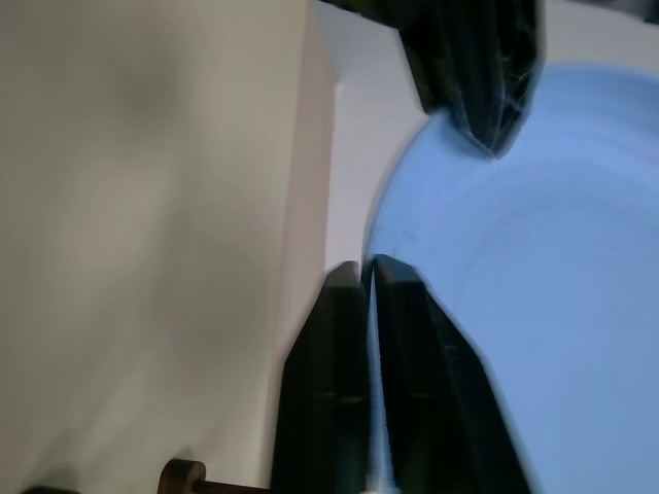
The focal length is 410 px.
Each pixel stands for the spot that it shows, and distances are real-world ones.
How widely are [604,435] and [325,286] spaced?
9.6cm

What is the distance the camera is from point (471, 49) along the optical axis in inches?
4.49

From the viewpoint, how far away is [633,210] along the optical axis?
14.1 centimetres

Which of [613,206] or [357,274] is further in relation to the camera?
[613,206]

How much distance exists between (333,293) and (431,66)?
0.263ft

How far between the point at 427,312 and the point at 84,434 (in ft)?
0.68

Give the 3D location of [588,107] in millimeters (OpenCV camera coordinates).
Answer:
(93, -49, 142)

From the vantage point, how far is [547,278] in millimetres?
127

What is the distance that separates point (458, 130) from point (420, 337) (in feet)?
0.26

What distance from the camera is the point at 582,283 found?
0.13 metres

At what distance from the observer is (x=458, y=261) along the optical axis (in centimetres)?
12.4

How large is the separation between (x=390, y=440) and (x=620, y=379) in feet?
0.29

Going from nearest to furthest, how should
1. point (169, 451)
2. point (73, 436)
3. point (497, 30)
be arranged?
1. point (497, 30)
2. point (73, 436)
3. point (169, 451)

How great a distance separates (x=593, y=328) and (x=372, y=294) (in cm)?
8.1

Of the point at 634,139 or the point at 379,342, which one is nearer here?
the point at 379,342

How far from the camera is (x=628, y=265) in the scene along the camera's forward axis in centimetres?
13.3

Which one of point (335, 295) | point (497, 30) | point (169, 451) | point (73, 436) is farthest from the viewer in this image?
point (169, 451)

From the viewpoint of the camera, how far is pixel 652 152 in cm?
14.7

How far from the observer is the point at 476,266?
4.91 inches

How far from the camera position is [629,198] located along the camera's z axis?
142mm

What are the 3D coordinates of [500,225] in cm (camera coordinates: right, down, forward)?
(5.6, -0.7, 12.9)

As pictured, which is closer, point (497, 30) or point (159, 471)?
point (497, 30)

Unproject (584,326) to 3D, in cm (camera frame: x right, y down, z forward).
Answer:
(8.0, 2.5, 12.3)
